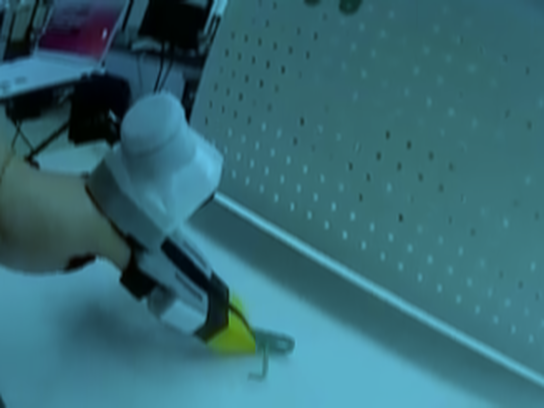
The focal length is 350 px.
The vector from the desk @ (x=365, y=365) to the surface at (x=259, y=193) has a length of 10.4 inches.
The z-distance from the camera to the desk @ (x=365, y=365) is 11.4 inches.
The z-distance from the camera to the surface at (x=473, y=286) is 13.0 inches.
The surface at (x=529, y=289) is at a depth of 11.4 inches.
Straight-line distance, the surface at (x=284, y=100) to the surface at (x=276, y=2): 5.4 inches.
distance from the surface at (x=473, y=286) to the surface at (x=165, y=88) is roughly 92.8 inches
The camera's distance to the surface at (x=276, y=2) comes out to 16.0 inches.
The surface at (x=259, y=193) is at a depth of 18.6 inches.
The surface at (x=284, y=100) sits 16.7 inches from the camera.
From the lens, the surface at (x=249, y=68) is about 17.6 inches away.
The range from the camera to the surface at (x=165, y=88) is 89.5 inches.
